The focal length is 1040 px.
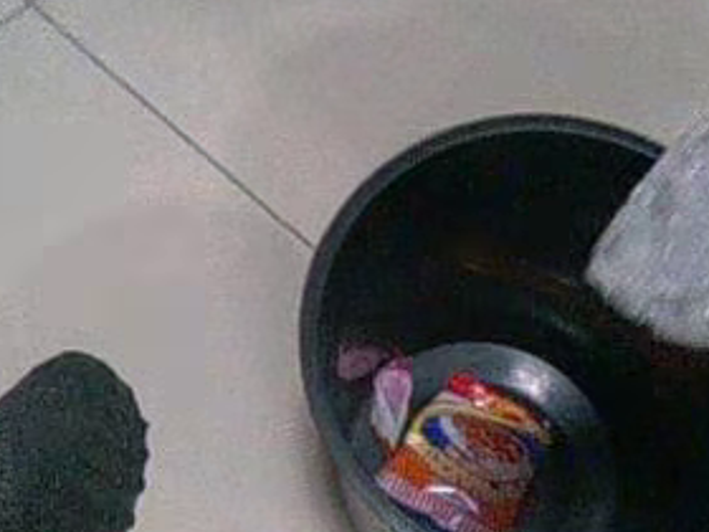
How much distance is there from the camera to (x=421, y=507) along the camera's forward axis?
0.67 metres

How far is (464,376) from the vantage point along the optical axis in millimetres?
729

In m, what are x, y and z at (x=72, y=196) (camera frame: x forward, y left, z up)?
(0.792, 0.213, 0.052)

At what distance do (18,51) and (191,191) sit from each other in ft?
0.62

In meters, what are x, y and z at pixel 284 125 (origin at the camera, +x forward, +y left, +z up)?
(0.823, 0.054, 0.110)

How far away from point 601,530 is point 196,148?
0.41 meters

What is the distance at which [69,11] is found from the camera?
860mm

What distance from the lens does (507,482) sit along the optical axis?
68.0 cm

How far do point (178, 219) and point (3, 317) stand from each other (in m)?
0.14

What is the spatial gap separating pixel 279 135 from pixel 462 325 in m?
0.21

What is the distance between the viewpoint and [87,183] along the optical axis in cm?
79.8

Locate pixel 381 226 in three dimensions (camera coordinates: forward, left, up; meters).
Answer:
(0.553, -0.014, 0.021)

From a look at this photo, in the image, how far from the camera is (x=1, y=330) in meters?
0.74

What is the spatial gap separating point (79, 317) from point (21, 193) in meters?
0.11

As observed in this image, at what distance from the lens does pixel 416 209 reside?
0.57m

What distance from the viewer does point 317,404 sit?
1.546ft

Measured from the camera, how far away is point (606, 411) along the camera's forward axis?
713 millimetres
